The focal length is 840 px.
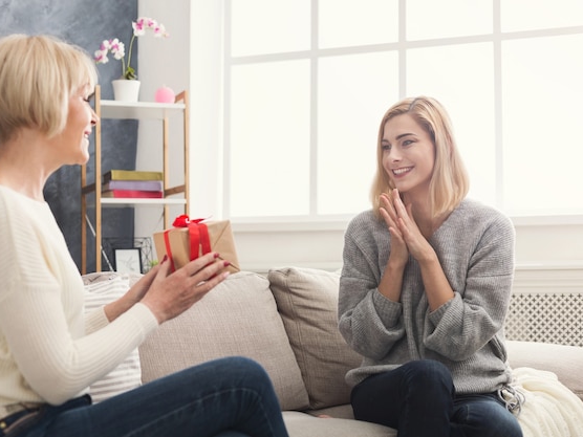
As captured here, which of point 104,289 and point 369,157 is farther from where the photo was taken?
point 369,157

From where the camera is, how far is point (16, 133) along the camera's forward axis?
1582mm

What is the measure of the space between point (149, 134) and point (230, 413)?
10.1 ft

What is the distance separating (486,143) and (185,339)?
7.23ft

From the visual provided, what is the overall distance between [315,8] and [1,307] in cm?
322

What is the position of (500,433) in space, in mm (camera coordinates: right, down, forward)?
(515, 529, 2053)

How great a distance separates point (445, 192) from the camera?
7.93ft

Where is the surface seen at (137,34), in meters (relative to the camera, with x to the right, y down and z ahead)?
(-0.74, -0.89, 4.06)

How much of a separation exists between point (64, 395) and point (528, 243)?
2.74 m

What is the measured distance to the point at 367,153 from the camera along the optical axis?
4.26 metres

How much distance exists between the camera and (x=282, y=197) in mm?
4368

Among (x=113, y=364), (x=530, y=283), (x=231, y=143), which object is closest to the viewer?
(x=113, y=364)

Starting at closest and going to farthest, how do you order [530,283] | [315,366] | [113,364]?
[113,364], [315,366], [530,283]

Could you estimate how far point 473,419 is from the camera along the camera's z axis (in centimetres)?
207

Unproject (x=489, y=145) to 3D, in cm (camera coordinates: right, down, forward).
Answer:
(96, -36, 404)

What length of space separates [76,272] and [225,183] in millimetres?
2853

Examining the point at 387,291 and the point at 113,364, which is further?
the point at 387,291

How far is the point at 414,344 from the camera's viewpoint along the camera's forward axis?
2.33 meters

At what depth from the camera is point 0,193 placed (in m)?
1.48

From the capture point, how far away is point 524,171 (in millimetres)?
3970

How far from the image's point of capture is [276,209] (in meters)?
4.37

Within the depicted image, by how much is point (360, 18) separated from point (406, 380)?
8.65ft

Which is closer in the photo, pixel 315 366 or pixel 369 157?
pixel 315 366
